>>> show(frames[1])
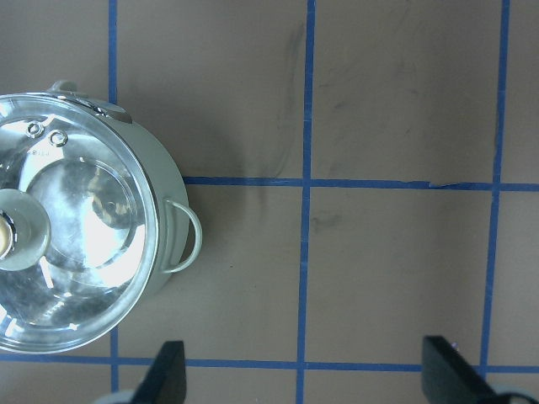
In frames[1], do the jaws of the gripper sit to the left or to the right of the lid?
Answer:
right
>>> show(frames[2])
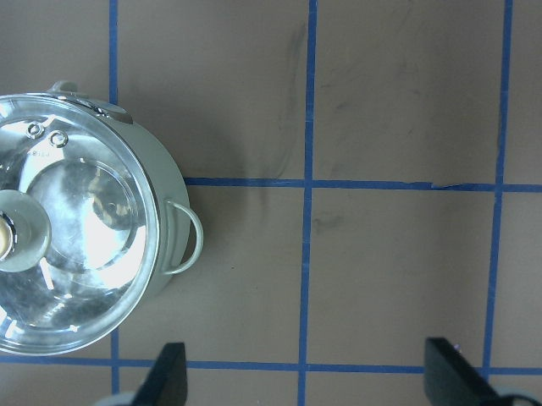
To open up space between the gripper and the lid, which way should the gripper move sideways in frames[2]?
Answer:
right
